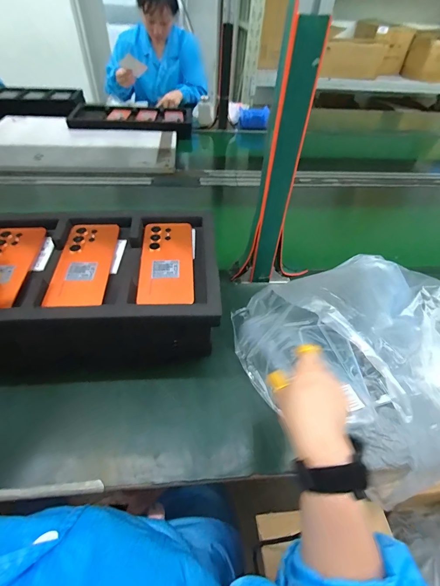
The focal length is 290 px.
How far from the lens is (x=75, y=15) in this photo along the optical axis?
174.1cm

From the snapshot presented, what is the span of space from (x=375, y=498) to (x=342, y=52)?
243.0 cm

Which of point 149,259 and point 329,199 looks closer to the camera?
point 149,259

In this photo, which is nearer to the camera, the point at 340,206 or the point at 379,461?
the point at 379,461

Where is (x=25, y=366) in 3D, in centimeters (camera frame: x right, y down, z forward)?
(-28.1, 10.5, 42.2)

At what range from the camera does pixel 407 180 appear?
1021mm

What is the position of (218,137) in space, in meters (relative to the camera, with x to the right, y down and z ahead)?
(-0.007, -0.707, 1.333)

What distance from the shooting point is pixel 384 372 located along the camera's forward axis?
0.35 m

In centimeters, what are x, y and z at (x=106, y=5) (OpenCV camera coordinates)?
(-66.5, -168.7, 172.0)

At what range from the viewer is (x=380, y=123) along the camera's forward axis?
2.07m

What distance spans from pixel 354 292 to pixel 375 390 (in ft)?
0.54

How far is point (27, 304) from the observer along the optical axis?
0.37m

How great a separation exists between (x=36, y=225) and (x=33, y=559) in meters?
0.43

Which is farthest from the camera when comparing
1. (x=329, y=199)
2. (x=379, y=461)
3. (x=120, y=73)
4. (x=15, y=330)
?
(x=120, y=73)

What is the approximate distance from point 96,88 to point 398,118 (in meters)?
2.19

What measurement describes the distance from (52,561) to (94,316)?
0.23 metres

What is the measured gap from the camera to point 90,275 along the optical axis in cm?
41.9

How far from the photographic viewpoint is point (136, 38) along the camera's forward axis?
1384 millimetres

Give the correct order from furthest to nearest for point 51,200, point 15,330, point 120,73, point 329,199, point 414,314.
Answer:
1. point 120,73
2. point 329,199
3. point 51,200
4. point 414,314
5. point 15,330

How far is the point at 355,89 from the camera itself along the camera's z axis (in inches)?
82.84

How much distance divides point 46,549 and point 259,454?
28.9 cm

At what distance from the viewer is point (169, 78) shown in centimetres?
144.2
